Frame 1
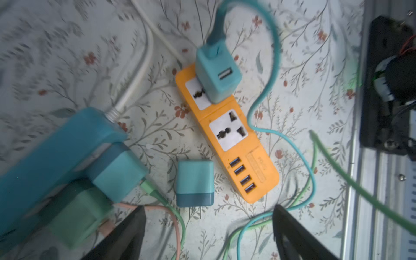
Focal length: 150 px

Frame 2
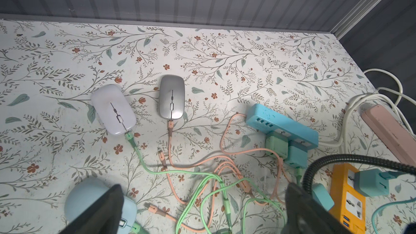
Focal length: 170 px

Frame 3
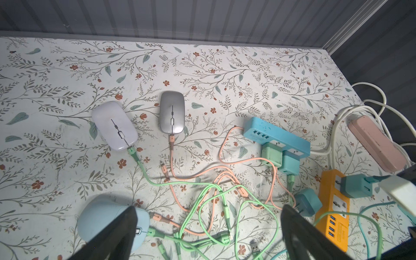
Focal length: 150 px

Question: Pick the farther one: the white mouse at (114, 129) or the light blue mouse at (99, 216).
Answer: white mouse

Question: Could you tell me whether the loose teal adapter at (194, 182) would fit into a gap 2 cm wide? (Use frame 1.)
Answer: no

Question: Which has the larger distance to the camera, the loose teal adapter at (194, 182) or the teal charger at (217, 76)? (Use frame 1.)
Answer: loose teal adapter

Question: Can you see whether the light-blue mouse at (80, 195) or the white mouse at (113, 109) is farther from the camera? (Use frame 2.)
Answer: white mouse

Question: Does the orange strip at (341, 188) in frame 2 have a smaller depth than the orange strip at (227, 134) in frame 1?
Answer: no

